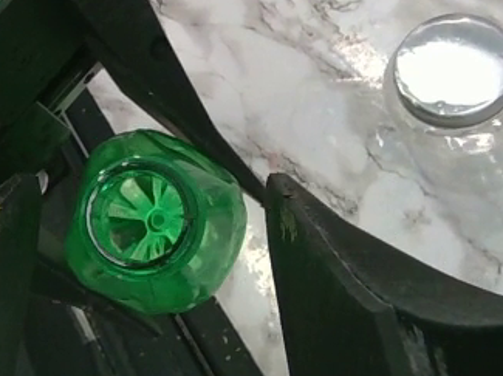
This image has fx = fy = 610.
Input: Setting something down next to the green bottle at pixel [157, 234] but not between the green bottle at pixel [157, 234] and the small cap at pixel [455, 67], which side of the green bottle at pixel [157, 234] should it go, right or left? Return JSON.
Output: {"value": "left"}
Input: If a cursor moved straight across the picture from left to right, would it pass the green bottle at pixel [157, 234] before the small cap at pixel [455, 67]? Return JSON.
Output: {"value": "yes"}
